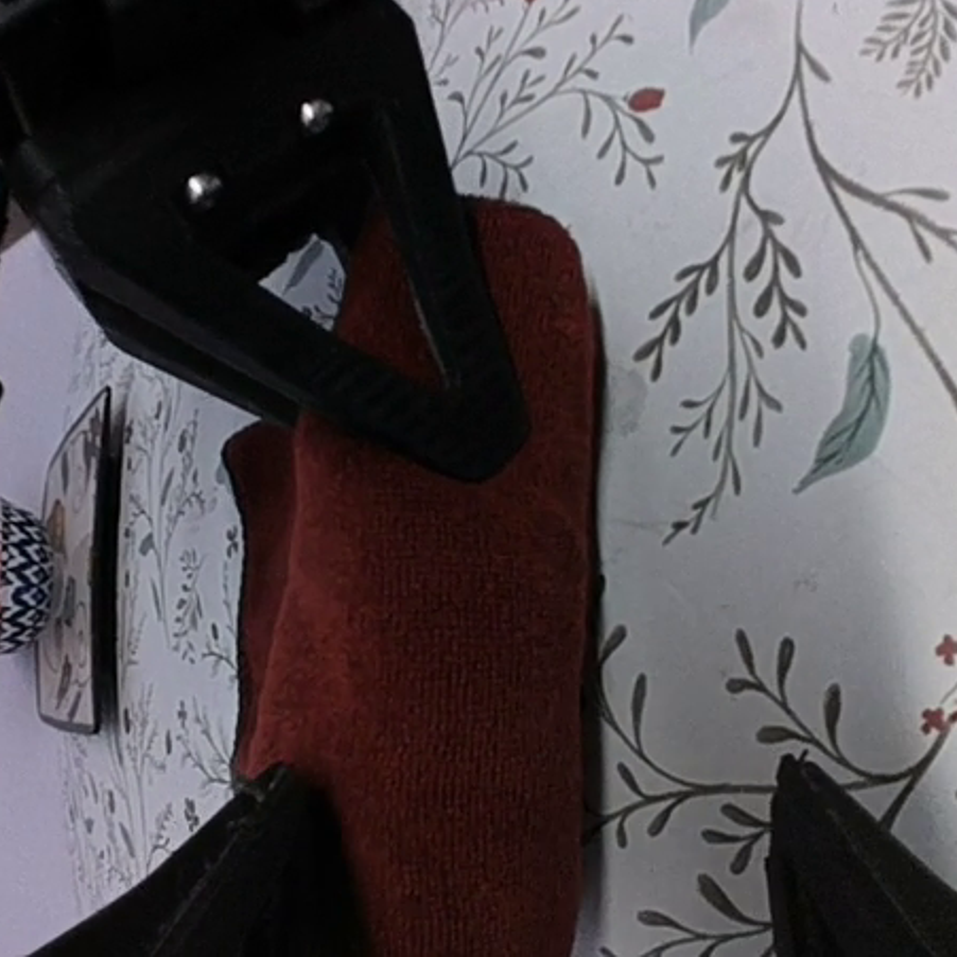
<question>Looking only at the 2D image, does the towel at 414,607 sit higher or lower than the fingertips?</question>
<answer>The towel at 414,607 is higher in the 2D image.</answer>
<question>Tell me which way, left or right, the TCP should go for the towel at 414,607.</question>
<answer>Measured against the claw, the towel at 414,607 lies left.</answer>
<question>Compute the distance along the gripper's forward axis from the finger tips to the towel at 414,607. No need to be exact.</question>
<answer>In the pointing direction, the distance still to close between the jaws and the towel at 414,607 is 1 in.</answer>
